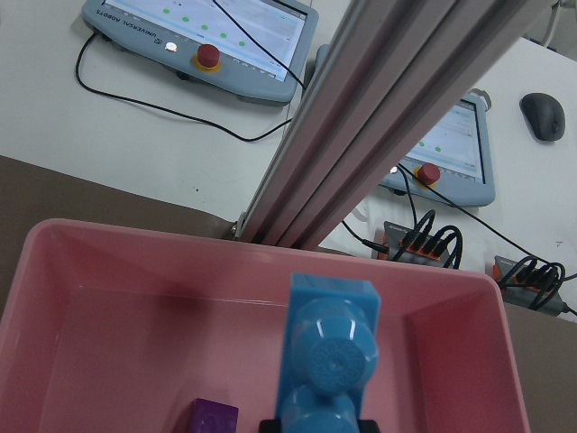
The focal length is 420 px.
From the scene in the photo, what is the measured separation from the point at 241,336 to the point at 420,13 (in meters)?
0.27

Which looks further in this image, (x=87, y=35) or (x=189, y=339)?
(x=87, y=35)

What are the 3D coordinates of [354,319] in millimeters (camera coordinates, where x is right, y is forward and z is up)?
(22, 140, -34)

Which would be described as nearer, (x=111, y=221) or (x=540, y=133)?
(x=111, y=221)

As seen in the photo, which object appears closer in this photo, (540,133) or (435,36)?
(435,36)

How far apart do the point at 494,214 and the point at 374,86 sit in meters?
0.55

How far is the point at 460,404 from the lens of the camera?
334 millimetres

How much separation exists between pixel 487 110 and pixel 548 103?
133 mm

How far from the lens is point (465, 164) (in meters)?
0.64

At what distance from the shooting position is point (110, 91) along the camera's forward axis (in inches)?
21.24

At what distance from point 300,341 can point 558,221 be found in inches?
28.22

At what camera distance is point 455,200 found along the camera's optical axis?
0.60 meters

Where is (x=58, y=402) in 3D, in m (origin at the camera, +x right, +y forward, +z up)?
(-0.159, 0.287, -0.126)

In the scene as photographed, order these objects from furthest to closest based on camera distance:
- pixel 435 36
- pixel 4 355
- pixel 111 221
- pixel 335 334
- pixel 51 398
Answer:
pixel 111 221
pixel 51 398
pixel 4 355
pixel 435 36
pixel 335 334

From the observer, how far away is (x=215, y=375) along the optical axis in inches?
12.83

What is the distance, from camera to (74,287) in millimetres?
317

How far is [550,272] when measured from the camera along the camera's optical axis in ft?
1.75

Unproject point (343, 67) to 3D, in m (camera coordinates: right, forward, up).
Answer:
(0.024, 0.186, 0.067)

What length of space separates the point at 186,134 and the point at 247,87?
0.11m

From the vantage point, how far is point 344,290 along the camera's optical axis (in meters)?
0.15

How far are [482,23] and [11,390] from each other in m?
0.29

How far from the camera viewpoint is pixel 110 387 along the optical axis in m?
0.30

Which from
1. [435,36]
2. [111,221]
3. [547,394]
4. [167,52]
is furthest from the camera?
[167,52]
